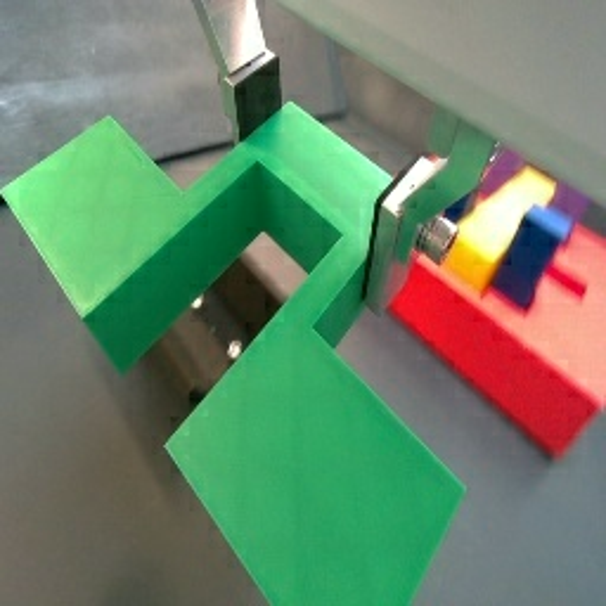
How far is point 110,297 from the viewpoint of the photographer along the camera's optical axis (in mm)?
124

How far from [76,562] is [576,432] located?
0.326 metres

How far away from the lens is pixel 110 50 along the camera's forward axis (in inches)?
16.37

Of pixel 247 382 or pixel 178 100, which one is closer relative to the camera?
pixel 247 382

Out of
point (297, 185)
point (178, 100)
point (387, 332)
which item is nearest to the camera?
point (297, 185)

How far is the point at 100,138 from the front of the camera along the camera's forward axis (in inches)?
6.10

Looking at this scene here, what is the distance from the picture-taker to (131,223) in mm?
138

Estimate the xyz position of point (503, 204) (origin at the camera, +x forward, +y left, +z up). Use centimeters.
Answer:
(35.0, -19.7, 7.0)

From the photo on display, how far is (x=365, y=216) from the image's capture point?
0.136 m

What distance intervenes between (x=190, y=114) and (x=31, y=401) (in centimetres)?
32.8

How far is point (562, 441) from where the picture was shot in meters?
0.273

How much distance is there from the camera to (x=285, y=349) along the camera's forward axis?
113 mm

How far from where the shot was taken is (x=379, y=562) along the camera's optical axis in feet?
0.296

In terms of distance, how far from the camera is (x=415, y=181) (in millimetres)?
113

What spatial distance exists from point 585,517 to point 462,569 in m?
0.111

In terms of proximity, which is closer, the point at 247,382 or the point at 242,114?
the point at 247,382

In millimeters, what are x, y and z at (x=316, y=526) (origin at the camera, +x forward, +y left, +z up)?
(93, -5, -42)

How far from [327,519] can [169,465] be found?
0.534 feet

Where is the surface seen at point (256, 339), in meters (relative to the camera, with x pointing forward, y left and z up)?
(0.115, 0.012, -0.009)

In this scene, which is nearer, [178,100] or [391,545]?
[391,545]

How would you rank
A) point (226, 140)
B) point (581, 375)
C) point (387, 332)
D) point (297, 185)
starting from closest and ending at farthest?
point (297, 185) → point (581, 375) → point (387, 332) → point (226, 140)

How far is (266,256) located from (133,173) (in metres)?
0.228

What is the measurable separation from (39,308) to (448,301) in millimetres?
326
